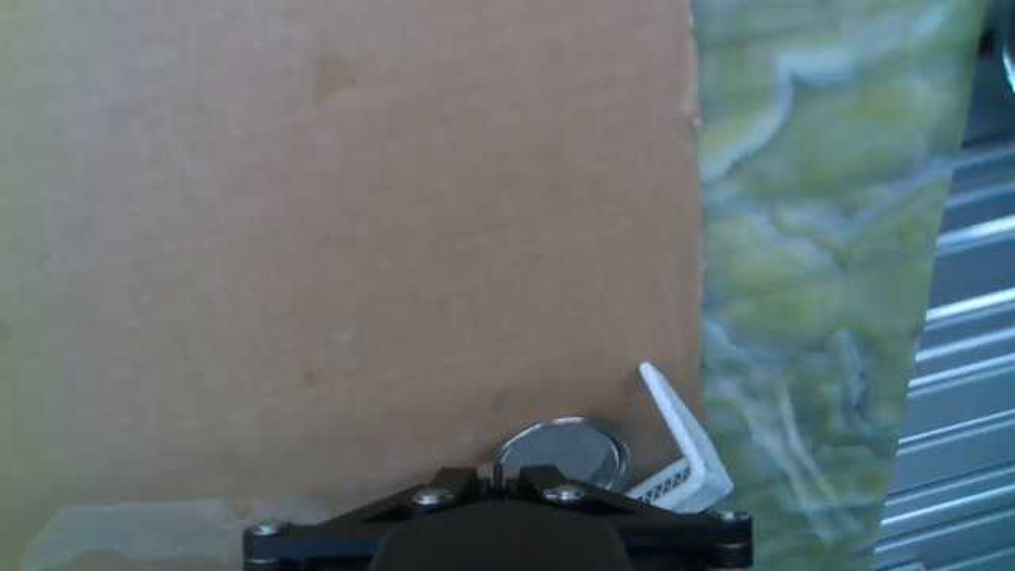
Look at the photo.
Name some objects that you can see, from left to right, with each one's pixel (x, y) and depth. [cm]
- brown cardboard sheet: [333, 256]; 22.6 cm
- round silver metal lid: [589, 451]; 28.8 cm

